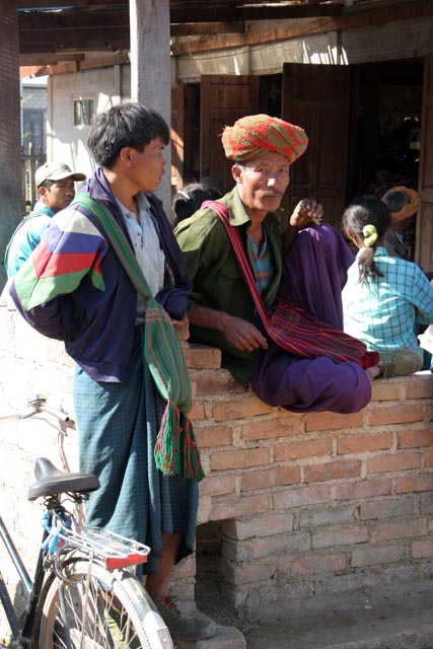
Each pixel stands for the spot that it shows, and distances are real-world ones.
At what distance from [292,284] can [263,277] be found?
0.47 feet

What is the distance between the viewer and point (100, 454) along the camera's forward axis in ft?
10.2

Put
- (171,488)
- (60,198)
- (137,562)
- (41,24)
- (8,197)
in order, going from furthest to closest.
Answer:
(41,24)
(8,197)
(60,198)
(171,488)
(137,562)

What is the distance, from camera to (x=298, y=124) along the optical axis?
31.6ft

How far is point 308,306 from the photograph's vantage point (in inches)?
147

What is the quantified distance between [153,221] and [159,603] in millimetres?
1358

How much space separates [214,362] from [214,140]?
24.5 ft

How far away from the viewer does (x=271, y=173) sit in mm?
3490

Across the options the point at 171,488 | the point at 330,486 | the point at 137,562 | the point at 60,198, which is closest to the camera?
the point at 137,562

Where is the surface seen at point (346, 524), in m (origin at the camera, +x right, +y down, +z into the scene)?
(0.56, 0.86, 3.95)

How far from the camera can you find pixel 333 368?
3.52 m

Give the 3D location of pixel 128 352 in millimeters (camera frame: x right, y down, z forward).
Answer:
(-291, 92, 3043)

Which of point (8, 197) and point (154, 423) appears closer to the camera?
point (154, 423)

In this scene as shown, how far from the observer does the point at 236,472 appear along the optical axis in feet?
12.1

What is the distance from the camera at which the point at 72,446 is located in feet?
11.5

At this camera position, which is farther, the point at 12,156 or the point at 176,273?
the point at 12,156

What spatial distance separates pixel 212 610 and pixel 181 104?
908 centimetres

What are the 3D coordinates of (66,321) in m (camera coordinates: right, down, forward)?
(-0.49, -0.01, 3.02)

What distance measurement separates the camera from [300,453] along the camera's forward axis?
151 inches

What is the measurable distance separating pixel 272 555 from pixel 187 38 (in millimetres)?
9587

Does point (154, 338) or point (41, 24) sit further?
point (41, 24)

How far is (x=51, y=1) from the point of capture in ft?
26.7

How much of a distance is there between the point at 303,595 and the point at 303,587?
35 millimetres
